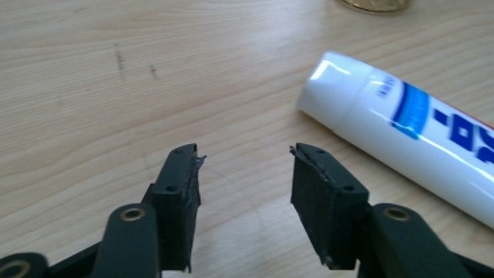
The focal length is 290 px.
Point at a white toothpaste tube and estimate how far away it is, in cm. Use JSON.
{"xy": [425, 139], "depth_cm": 13.2}
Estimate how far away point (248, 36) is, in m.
0.216
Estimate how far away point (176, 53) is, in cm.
20.7
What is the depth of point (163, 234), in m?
0.076
